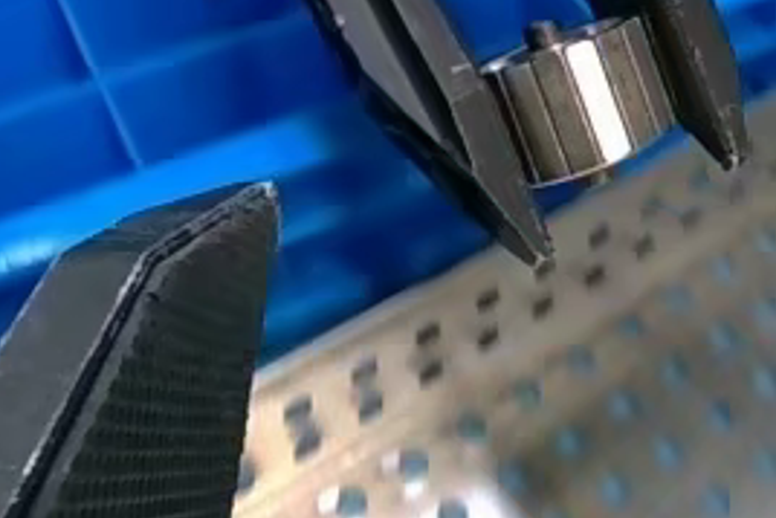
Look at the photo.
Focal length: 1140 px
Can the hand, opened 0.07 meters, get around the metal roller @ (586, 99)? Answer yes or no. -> yes
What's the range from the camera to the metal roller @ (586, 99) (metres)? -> about 0.200 meters
